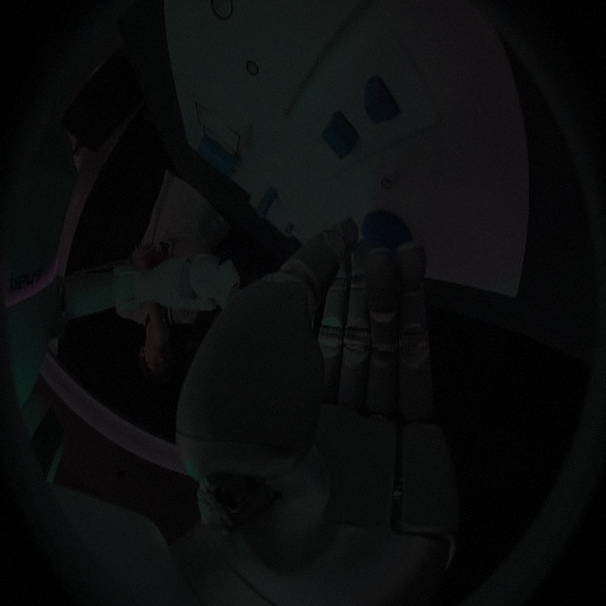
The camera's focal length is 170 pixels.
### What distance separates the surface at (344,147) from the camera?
9.7 centimeters

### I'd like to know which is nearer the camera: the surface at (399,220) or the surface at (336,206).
the surface at (399,220)

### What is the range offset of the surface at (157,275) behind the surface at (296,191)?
12.4 centimeters

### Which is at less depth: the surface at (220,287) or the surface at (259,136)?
the surface at (259,136)

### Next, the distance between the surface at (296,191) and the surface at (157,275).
38.2 centimeters

